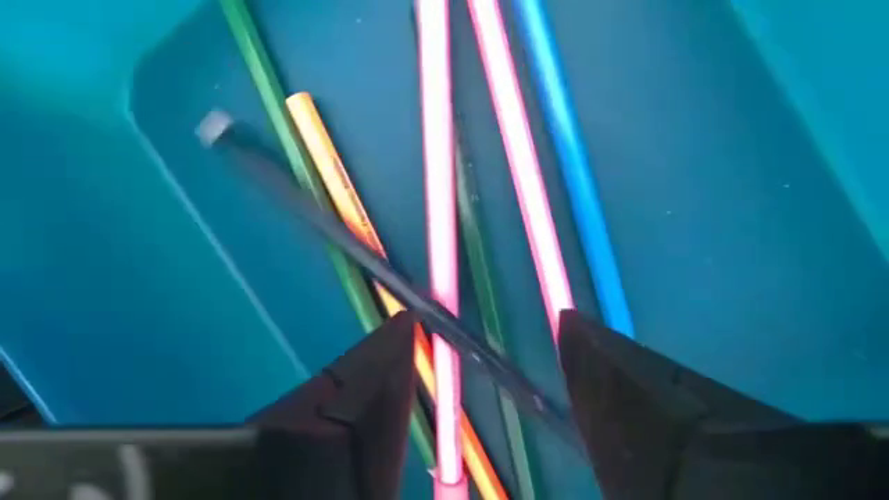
Left/right direction to push the long pink pencil at (492, 39) to the teal bin at (177, 313): left.
Vertical direction in the photo, the long pink pencil at (492, 39) to the teal bin at (177, 313): down.
